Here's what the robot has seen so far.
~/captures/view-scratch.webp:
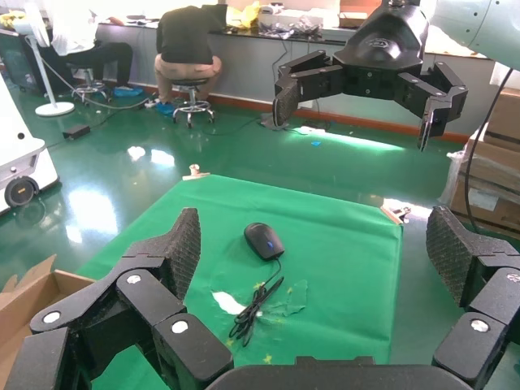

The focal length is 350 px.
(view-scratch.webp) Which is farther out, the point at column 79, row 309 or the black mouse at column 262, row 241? the black mouse at column 262, row 241
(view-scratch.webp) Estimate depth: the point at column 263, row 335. 579 millimetres
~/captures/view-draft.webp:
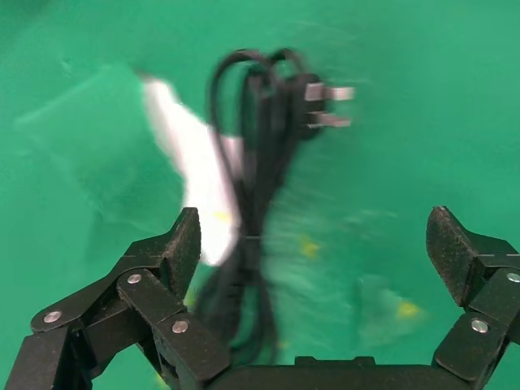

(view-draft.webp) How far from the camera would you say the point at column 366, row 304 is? 209 millimetres
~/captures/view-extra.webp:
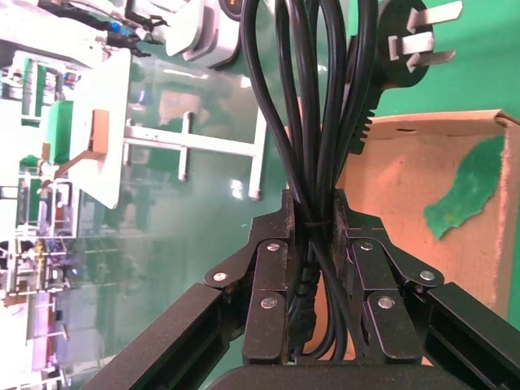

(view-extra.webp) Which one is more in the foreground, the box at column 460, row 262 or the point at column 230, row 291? the point at column 230, row 291
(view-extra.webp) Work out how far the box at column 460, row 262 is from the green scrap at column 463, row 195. 56 millimetres
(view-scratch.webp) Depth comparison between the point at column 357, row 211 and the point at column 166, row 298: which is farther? the point at column 357, row 211
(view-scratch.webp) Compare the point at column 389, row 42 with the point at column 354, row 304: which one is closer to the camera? the point at column 389, row 42
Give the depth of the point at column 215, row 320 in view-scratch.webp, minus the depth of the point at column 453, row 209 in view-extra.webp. 322 millimetres
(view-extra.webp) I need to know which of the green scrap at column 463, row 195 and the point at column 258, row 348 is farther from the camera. the green scrap at column 463, row 195
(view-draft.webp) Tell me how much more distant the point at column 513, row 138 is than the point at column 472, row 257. 72 millimetres
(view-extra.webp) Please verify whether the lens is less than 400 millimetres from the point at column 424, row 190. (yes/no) yes
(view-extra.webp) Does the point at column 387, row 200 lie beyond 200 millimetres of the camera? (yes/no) yes
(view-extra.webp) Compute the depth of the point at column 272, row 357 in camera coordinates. 77 millimetres
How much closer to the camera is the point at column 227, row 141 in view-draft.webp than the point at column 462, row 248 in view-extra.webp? 60 millimetres
